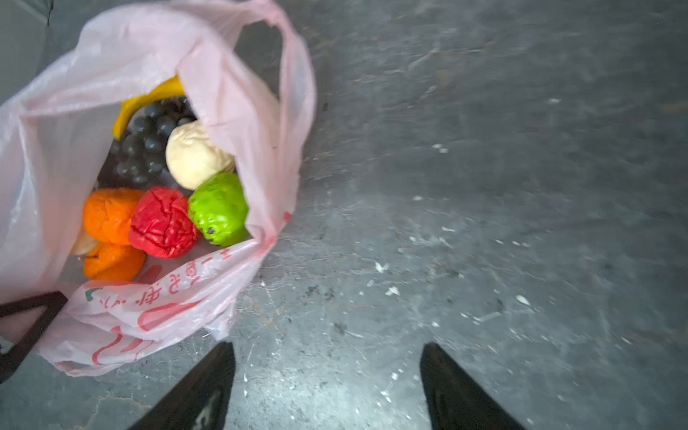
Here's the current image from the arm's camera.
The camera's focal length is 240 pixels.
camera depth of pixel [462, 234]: 23.1 cm
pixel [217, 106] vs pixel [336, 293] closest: Pixel [217, 106]
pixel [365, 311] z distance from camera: 24.1 cm
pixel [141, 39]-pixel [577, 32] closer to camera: Pixel [141, 39]
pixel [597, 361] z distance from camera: 19.7 cm
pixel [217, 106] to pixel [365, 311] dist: 21.4 cm
